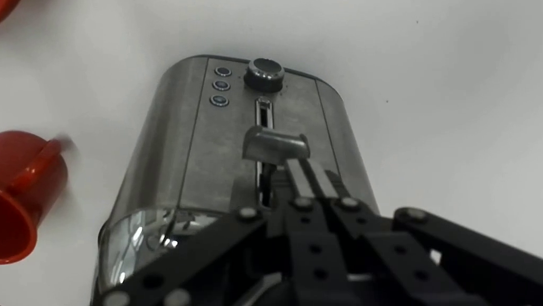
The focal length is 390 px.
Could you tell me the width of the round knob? 24 mm.
